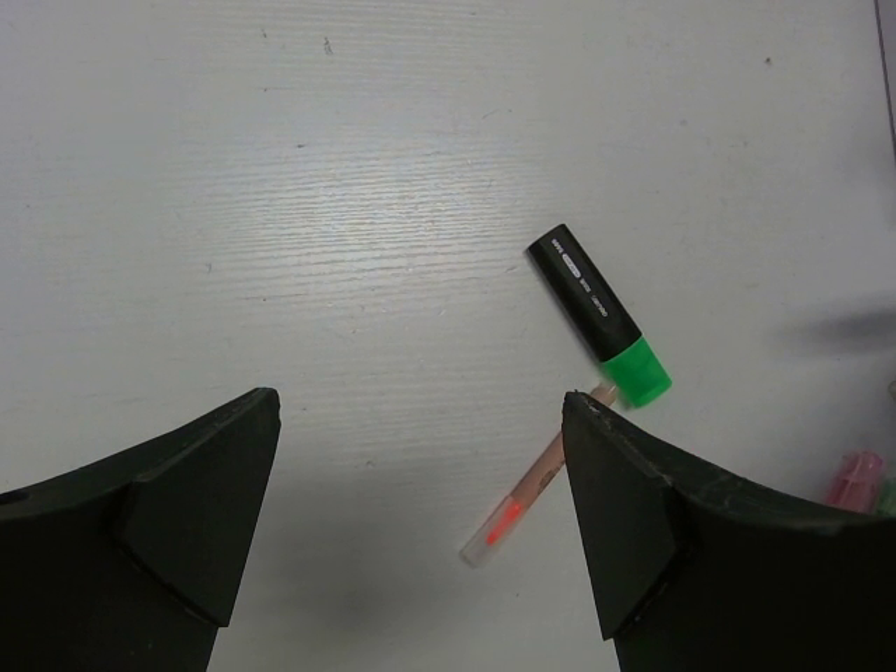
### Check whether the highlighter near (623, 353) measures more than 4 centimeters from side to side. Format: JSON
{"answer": false}

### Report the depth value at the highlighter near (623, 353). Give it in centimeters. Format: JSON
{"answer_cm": 28.6}

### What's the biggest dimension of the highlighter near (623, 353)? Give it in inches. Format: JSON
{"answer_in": 4.1}

